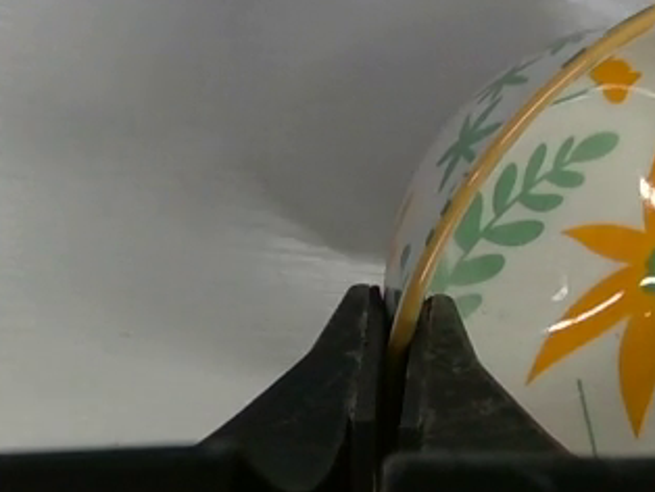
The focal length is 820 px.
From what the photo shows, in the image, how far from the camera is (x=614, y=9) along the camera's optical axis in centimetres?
19.4

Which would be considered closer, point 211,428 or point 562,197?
point 562,197

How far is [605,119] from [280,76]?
0.238 feet

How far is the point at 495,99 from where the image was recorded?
0.127 m

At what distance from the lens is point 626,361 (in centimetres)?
18.8

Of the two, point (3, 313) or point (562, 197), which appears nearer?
point (562, 197)

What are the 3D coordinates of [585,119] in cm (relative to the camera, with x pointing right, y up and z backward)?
(5.4, 2.6, -16.4)

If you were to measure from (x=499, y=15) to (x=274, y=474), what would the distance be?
0.147 metres

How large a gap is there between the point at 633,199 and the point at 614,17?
1.93 inches

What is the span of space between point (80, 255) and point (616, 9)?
14.1 centimetres

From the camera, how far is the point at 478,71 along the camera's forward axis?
0.194 meters

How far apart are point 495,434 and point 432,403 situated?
1.1 cm

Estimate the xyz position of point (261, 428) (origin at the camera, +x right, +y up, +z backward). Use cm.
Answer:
(-0.6, -1.9, -8.6)

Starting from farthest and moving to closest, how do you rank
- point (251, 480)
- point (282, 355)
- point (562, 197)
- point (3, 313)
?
point (282, 355), point (3, 313), point (562, 197), point (251, 480)

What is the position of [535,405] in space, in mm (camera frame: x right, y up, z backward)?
(48, -37, -186)

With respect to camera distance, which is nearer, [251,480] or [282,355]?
[251,480]

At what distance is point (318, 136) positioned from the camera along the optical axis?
0.632ft

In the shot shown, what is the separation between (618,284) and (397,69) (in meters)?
0.073

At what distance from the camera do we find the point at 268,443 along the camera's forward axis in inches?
3.20

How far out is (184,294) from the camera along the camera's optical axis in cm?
20.2

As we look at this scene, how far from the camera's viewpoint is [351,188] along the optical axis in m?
0.200

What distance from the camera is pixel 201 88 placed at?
0.183 meters

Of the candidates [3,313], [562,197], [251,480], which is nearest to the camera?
[251,480]
